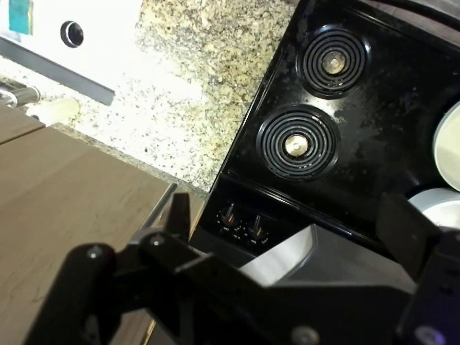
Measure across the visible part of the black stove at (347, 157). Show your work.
Physical size ≈ 53.7 cm
Opposite edges: (248, 110), (419, 191)
Size in the image = sqrt((419 - 248)^2 + (191 - 110)^2) = 189 px
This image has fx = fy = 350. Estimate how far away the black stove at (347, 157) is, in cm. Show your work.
Distance = focal length * physical size / size in the image = 350 * 53.7 / 189 = 99.4 cm
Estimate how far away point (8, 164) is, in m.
0.389
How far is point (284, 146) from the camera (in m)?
1.004
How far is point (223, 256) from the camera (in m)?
0.843
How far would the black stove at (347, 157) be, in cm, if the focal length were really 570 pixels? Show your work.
Distance = focal length * physical size / size in the image = 570 * 53.7 / 189 = 162.0 cm
